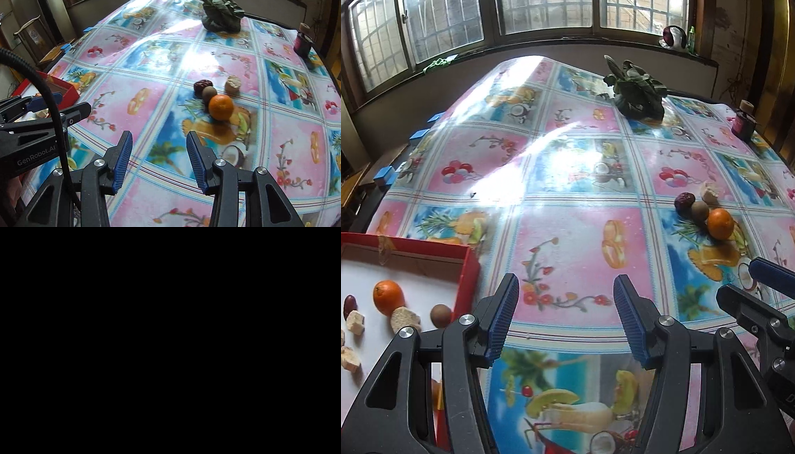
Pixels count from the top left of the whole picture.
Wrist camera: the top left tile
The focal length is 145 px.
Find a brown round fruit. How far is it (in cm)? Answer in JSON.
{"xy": [209, 93], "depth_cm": 18.9}
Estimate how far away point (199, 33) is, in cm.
34.9
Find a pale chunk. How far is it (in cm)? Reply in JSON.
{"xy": [232, 84], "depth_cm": 19.8}
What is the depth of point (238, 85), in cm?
19.6
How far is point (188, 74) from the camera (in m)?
0.24
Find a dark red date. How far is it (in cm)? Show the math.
Location: (200, 85)
Edge pixels: (194, 94), (208, 79)
Size in pixels = √((208 - 194)² + (94 - 79)²) = 21 px
True size ≈ 3.0 cm
Distance = focal length × true size / size in pixels = 145 × 3.0 / 21 = 20.7 cm
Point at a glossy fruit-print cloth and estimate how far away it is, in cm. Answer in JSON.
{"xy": [146, 96], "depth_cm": 22.8}
